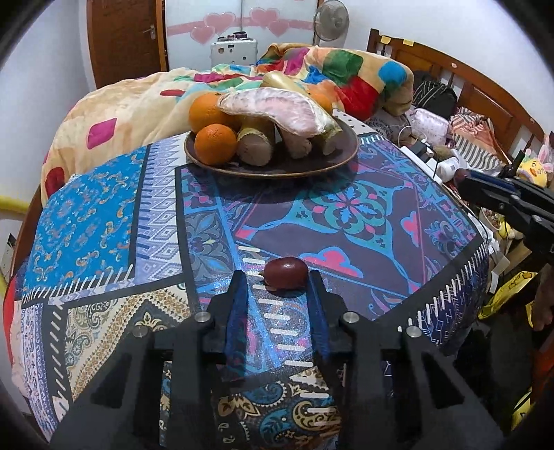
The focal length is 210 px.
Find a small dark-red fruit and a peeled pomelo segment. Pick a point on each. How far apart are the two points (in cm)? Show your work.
Small dark-red fruit: at (285, 272), depth ≈ 11.7 cm
Peeled pomelo segment: at (277, 111), depth ≈ 15.7 cm
Difference across the image ≈ 11.9 cm
Depth difference = 15.7 - 11.7 = 4.0 cm
Distance = √(difference across the image² + depth difference²) = √(11.9² + 4.0²) = 12.6 cm
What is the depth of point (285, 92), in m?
0.168
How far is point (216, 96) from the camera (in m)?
0.199
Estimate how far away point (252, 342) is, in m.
0.103
